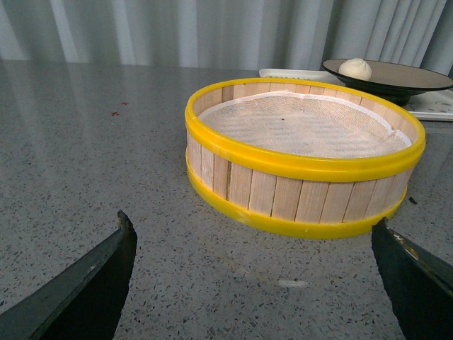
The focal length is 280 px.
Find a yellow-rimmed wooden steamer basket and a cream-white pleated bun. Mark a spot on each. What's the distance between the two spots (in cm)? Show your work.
Yellow-rimmed wooden steamer basket: pixel (279, 193), depth ≈ 19.5 cm
Cream-white pleated bun: pixel (356, 67), depth ≈ 48.8 cm
Gap in the image plane ≈ 27.4 cm
Depth gap = 48.8 - 19.5 = 29.3 cm
Straight-line distance = sqrt(gap in the image plane^2 + depth gap^2) = sqrt(27.4^2 + 29.3^2) = 40.1 cm
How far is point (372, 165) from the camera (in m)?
0.185
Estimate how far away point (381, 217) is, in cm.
21.9
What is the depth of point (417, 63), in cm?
71.4
